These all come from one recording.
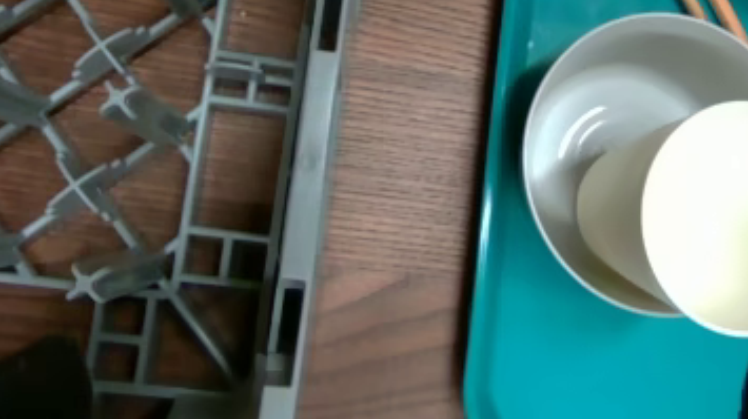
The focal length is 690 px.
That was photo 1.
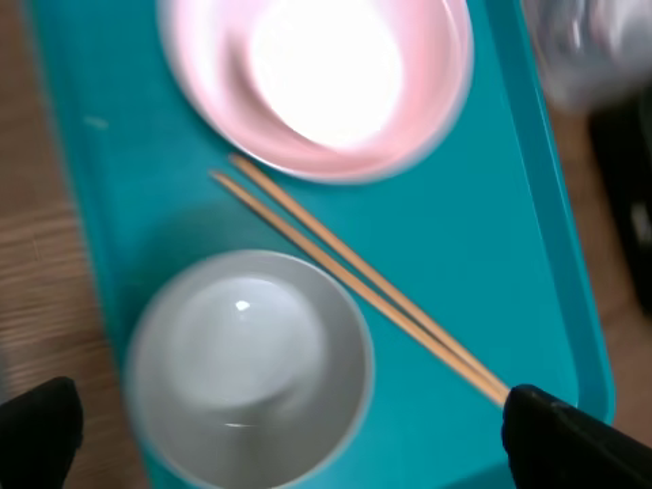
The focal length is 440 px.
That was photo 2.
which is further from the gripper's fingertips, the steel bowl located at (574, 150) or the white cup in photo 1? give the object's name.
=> the steel bowl
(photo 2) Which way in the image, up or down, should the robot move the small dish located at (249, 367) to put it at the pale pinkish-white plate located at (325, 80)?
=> up
